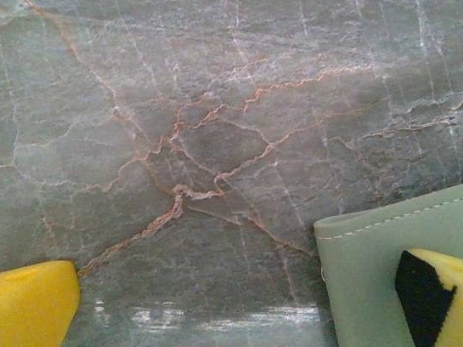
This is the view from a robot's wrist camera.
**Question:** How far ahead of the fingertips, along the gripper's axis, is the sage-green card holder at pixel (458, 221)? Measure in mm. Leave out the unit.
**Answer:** 7

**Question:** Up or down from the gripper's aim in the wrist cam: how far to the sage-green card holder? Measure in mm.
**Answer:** up by 11

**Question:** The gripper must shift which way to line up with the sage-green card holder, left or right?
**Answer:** right

